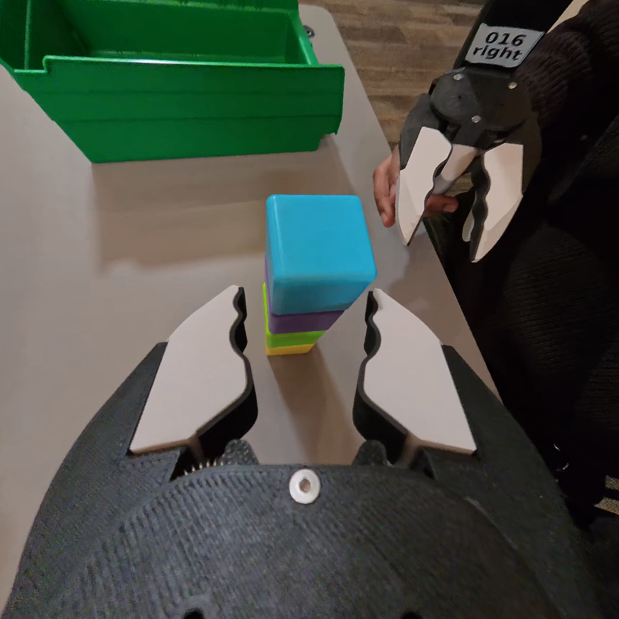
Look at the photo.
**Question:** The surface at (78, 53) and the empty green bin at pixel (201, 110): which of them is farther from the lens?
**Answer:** surface at (78, 53)

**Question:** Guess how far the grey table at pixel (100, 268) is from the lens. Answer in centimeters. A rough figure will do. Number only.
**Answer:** 25

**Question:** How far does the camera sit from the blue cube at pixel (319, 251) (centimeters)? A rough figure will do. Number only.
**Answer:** 10

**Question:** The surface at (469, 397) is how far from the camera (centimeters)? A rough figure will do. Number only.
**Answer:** 7

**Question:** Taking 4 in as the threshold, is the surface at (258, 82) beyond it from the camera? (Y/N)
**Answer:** Y

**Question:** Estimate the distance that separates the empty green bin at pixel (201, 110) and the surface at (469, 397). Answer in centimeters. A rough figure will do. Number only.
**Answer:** 33

